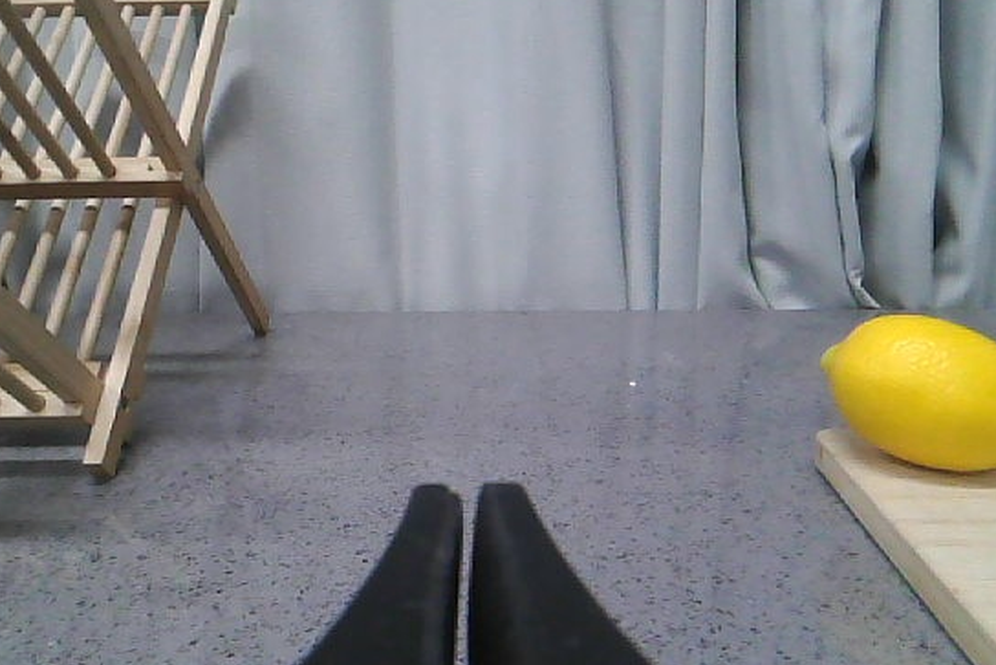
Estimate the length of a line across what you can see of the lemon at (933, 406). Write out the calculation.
Real size ≈ 6.2 cm
Endpoints: (915, 462), (960, 324)
Size in pixels = √((960 - 915)² + (462 - 324)²) = 145 px
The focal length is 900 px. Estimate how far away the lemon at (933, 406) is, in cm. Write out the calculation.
Distance = focal length · real size / size in pixels = 900 · 6.2 / 145 = 38.5 cm
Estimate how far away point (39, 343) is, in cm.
40.4
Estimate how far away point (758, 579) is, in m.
0.35
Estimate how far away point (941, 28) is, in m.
0.71
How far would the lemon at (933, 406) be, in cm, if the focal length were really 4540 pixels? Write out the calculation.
Distance = focal length · real size / size in pixels = 4540 · 6.2 / 145 = 194.1 cm
